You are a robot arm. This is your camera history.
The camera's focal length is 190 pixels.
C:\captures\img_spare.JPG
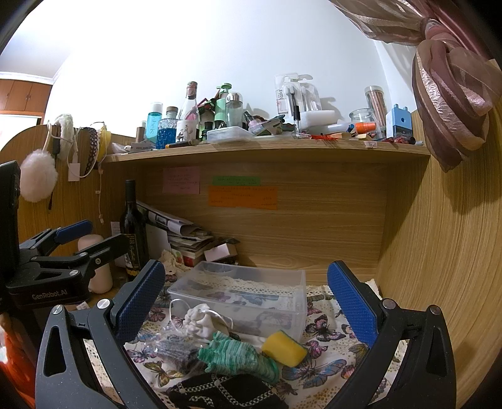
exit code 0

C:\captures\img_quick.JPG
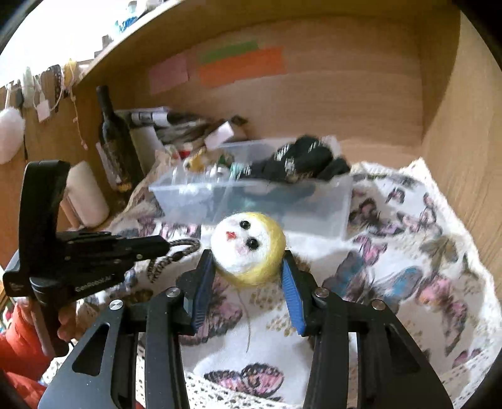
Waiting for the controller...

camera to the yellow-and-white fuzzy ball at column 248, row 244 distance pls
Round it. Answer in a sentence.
From where the picture was taken, the yellow-and-white fuzzy ball at column 248, row 244 is about 11cm away.
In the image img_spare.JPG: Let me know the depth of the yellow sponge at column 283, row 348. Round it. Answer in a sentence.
The distance from the camera to the yellow sponge at column 283, row 348 is 23cm.
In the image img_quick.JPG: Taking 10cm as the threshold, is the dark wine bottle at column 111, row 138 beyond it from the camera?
Yes
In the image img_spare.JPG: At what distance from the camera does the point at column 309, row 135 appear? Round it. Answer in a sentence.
Looking through the camera, the point at column 309, row 135 is about 30cm away.
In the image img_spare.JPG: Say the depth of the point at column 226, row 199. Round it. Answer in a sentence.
Along the camera's viewing axis, the point at column 226, row 199 is 57cm out.
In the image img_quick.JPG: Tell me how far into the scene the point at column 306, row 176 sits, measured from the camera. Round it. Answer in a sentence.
From the look of it, the point at column 306, row 176 is 17cm from the camera.
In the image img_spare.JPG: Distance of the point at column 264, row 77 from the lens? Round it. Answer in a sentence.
The depth of the point at column 264, row 77 is 50cm.
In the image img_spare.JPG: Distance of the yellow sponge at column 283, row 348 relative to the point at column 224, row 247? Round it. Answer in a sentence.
The distance from the point at column 224, row 247 to the yellow sponge at column 283, row 348 is 32cm.
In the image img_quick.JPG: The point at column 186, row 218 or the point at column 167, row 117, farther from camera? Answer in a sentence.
Comparing the point at column 167, row 117 and the point at column 186, row 218, the more distant object is the point at column 167, row 117.
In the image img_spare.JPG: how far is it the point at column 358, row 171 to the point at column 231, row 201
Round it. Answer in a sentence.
Between the point at column 358, row 171 and the point at column 231, row 201, the distance is 37cm.
